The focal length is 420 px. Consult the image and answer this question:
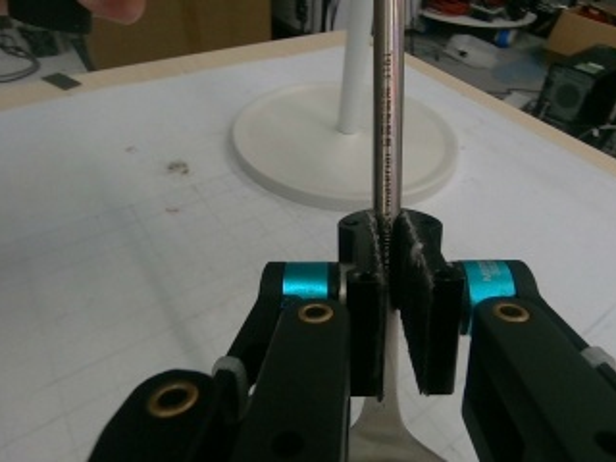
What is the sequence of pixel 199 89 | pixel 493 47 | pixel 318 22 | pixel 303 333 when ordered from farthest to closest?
pixel 493 47, pixel 318 22, pixel 199 89, pixel 303 333

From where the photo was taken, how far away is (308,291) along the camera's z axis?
0.267ft

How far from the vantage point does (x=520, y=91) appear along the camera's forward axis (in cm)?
209.8

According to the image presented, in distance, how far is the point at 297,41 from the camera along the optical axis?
0.600 m

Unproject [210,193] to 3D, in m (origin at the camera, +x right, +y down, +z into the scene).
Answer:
(-0.075, -0.030, 0.336)

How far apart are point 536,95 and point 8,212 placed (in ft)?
7.624

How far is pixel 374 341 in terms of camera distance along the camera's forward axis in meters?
0.078

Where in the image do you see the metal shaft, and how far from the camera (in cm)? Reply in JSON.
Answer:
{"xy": [387, 116], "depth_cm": 9.8}

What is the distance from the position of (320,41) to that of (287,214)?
38.6cm

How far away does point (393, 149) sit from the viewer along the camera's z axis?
9.7cm

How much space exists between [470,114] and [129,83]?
0.379 m

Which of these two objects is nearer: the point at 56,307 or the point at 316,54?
the point at 56,307

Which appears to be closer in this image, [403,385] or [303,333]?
[303,333]

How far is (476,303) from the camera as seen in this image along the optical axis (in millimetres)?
75

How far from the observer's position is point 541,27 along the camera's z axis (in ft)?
8.776

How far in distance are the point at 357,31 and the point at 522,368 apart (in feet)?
1.046

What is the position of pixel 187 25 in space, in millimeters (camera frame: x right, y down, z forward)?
(-498, -858, 1786)

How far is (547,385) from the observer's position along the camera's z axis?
5.1 cm
